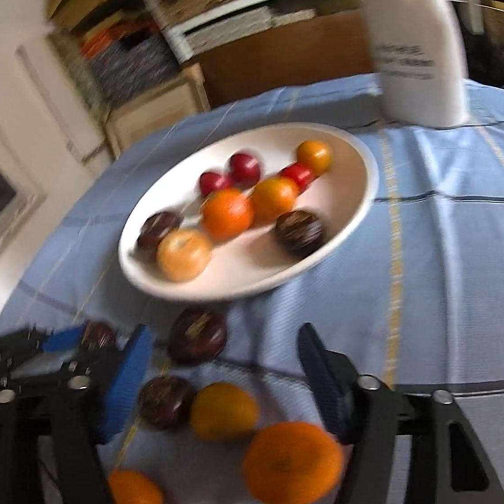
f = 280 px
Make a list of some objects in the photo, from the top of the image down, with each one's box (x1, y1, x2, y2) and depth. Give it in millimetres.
- white bowl: [119, 123, 378, 302], 221 mm
- red tomato: [279, 163, 315, 193], 240 mm

